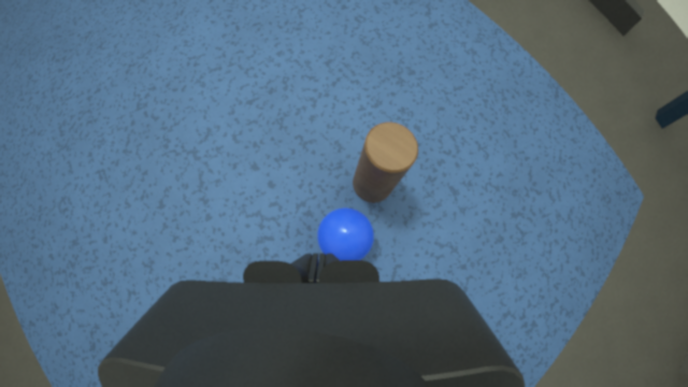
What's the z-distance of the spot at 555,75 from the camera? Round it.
141 centimeters.
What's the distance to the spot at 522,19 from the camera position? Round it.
151 centimeters.
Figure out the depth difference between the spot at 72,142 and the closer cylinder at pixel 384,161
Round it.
7 centimeters.
